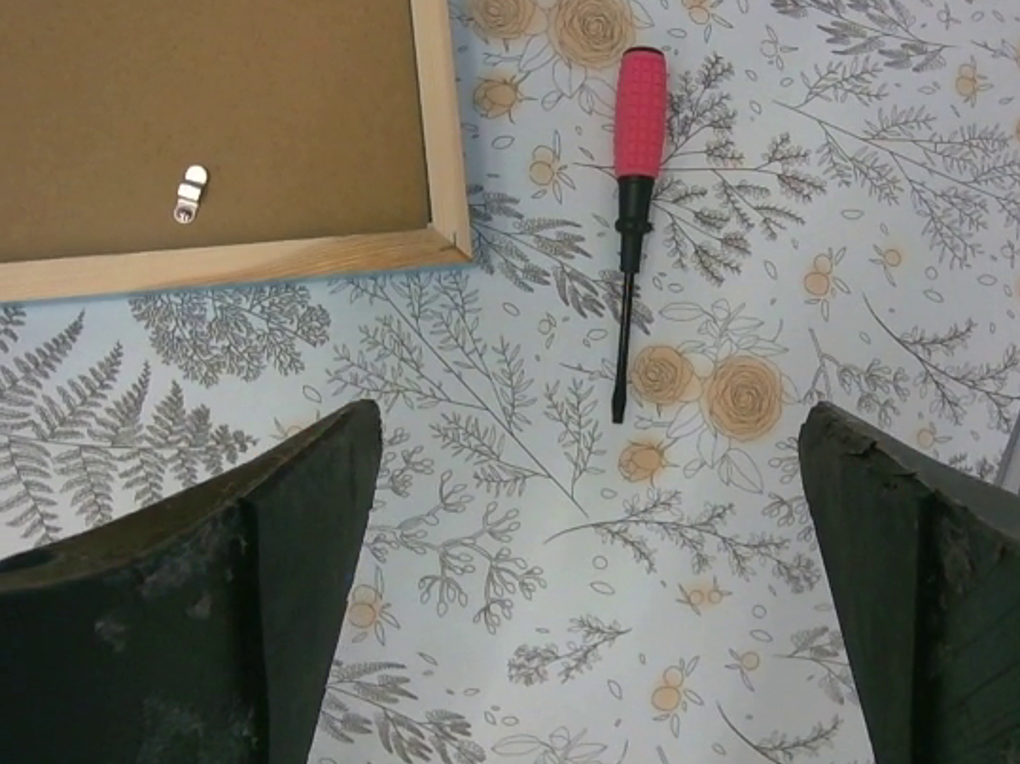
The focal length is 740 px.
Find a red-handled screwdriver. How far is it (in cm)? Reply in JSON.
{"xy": [642, 112], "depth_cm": 31.5}
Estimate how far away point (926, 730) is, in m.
0.095
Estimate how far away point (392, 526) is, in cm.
31.0
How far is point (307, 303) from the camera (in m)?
0.306
